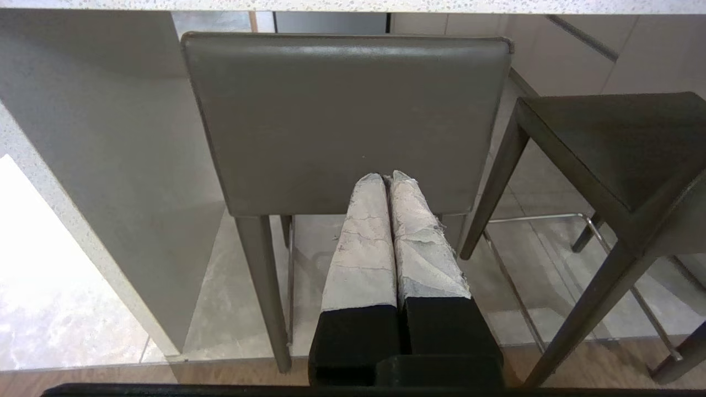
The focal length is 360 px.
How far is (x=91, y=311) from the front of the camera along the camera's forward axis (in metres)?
1.010

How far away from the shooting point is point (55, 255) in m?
1.153

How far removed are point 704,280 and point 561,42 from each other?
114.8 centimetres

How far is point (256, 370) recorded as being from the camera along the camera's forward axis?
911 mm

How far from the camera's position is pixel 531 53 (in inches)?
75.23

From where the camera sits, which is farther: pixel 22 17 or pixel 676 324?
pixel 676 324

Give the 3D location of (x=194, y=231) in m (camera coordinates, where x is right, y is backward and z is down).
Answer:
(-0.464, -1.054, 0.088)

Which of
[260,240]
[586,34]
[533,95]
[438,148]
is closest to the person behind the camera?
[438,148]

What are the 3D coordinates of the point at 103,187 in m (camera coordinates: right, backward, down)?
(-0.445, -0.636, -0.025)

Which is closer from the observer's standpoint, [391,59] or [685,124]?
[391,59]

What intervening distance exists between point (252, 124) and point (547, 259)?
1106 millimetres

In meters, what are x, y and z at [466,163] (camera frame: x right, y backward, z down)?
(0.160, -0.505, -0.053)

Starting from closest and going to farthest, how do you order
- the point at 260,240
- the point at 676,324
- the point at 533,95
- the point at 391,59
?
the point at 391,59 → the point at 260,240 → the point at 676,324 → the point at 533,95

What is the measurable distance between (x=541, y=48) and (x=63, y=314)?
224.5 cm

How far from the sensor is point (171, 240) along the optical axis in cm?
90.0

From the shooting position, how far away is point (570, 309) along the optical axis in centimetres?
105.2

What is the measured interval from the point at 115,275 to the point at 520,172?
4.824ft

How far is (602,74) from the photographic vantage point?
141.2 centimetres

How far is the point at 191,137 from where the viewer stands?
3.345 ft

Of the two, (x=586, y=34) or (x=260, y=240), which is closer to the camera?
(x=260, y=240)

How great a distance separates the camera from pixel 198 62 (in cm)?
39.5

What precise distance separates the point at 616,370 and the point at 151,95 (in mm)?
1333

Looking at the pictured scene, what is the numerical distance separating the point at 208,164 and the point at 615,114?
42.91 inches
